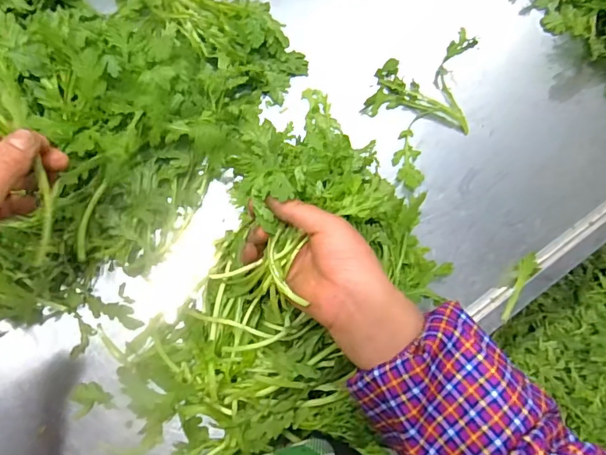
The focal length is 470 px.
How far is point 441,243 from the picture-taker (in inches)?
19.41

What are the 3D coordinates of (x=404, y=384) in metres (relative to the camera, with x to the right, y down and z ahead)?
(0.066, 0.102, 0.308)

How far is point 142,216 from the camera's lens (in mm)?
439

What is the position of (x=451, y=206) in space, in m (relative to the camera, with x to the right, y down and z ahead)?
(0.157, -0.023, 0.502)

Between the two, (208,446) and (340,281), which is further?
(208,446)

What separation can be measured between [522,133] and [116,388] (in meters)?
0.497

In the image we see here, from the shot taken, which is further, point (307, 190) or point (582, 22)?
point (582, 22)

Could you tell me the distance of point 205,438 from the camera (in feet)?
1.419

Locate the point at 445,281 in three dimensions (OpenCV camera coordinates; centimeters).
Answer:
(14.7, 5.6, 48.7)

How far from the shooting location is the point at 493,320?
0.469 meters

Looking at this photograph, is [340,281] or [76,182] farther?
[76,182]

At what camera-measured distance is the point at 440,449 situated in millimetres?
315

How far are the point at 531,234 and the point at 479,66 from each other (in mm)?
193

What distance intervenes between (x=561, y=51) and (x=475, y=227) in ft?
0.796

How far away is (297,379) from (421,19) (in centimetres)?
40.2

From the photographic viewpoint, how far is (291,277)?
37.8 centimetres

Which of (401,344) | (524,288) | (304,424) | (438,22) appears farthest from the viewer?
(438,22)

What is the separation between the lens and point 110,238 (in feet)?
1.404

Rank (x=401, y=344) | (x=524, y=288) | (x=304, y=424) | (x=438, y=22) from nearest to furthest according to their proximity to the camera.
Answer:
(x=401, y=344) → (x=304, y=424) → (x=524, y=288) → (x=438, y=22)

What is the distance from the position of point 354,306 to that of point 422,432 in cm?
9.3

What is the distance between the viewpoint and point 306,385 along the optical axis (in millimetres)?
399

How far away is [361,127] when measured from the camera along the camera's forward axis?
50.3 cm

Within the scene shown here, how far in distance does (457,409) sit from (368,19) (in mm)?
405
